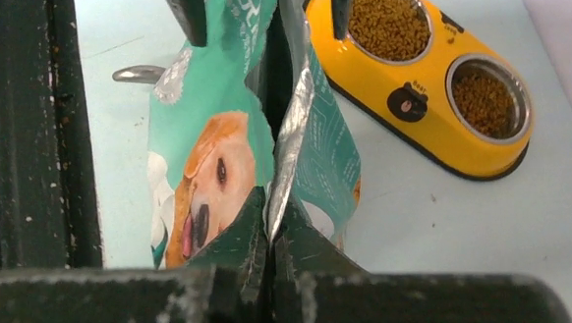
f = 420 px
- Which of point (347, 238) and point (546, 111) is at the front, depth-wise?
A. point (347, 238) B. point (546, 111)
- A
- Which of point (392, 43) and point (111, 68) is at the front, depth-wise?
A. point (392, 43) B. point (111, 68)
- B
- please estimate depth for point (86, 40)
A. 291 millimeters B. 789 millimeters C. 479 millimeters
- C
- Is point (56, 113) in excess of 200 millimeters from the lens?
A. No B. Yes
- B
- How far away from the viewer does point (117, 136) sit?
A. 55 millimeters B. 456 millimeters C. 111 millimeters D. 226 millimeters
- B
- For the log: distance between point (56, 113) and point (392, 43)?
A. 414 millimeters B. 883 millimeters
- A
